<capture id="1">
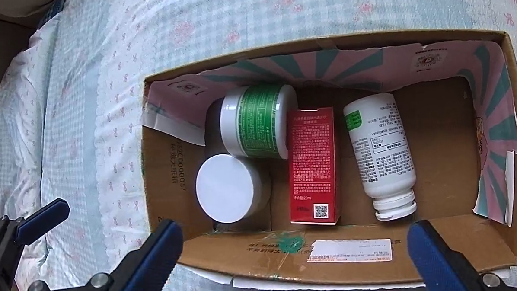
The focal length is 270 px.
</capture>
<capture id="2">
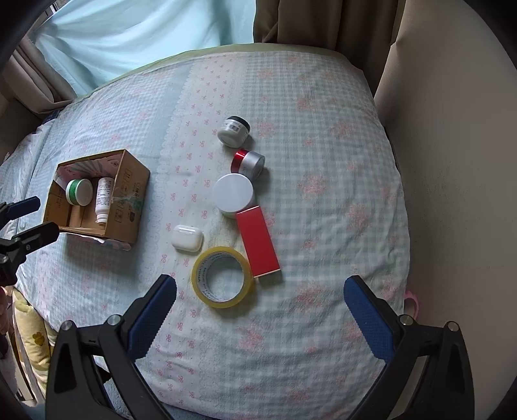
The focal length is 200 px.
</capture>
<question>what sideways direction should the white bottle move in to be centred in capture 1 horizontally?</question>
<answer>left</answer>
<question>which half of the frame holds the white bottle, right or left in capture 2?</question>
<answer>left</answer>
